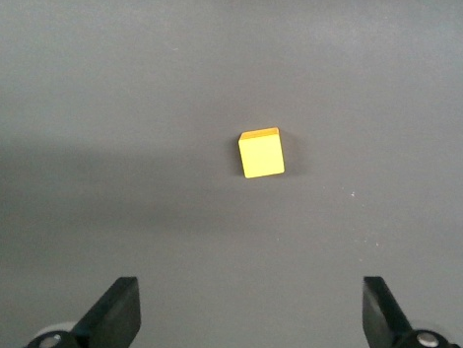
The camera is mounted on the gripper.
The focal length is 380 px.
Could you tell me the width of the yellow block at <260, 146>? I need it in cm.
5.0 centimeters
